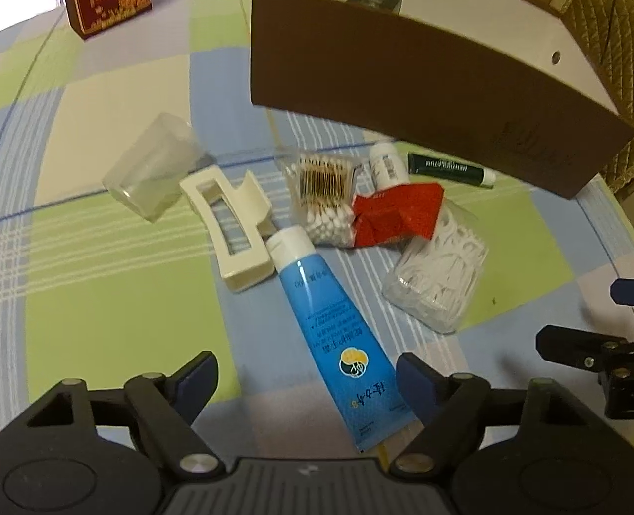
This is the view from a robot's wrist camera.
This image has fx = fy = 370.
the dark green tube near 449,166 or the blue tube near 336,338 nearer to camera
the blue tube

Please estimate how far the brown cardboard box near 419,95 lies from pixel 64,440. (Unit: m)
0.302 m

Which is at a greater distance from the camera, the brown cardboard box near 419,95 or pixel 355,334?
the brown cardboard box near 419,95

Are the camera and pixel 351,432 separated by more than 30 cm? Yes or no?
no

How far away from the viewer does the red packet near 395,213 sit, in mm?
235 mm

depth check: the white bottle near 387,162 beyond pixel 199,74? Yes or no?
no

